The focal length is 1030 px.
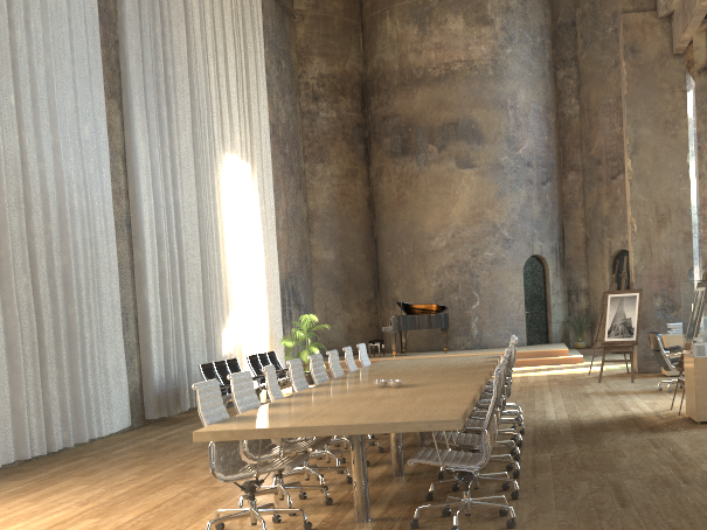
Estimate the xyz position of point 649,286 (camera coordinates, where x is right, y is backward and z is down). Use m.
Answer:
(5.37, -18.38, 0.38)

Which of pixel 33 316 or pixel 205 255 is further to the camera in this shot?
pixel 205 255

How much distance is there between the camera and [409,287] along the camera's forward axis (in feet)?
85.7

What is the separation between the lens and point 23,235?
37.4 feet

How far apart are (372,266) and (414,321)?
3719mm

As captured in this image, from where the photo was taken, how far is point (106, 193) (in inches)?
539

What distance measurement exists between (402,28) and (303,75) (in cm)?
273

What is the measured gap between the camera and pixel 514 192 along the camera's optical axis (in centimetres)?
2563

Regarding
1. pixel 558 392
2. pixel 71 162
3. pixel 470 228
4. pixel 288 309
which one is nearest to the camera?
pixel 71 162

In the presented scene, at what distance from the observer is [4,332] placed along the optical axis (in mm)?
10875

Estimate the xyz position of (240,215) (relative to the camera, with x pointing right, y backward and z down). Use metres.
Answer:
(-2.08, -19.53, -0.89)

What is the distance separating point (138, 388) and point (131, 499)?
6.26m

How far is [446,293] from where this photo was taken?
2553 centimetres

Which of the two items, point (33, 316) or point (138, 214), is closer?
point (33, 316)

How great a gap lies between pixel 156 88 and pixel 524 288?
41.3 ft

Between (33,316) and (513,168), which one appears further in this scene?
(513,168)

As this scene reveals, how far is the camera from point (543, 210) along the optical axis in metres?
26.1

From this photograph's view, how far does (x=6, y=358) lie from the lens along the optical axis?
1086cm

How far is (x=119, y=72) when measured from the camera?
15.0 meters

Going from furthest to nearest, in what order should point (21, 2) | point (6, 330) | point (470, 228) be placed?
point (470, 228), point (21, 2), point (6, 330)

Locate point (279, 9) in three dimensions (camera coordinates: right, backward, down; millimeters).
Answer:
(-1675, -25087, -5910)

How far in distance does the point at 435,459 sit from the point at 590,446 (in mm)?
3711

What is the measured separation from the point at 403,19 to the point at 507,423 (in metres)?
17.2
